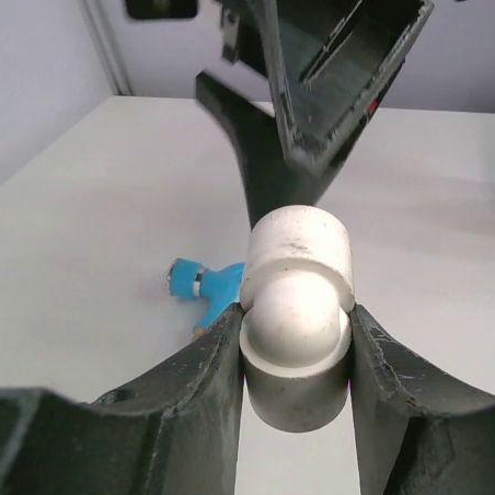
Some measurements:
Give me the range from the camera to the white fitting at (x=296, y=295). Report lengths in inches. 4.6
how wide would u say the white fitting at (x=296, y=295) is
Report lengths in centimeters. 3.0
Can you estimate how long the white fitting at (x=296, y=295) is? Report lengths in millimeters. 70
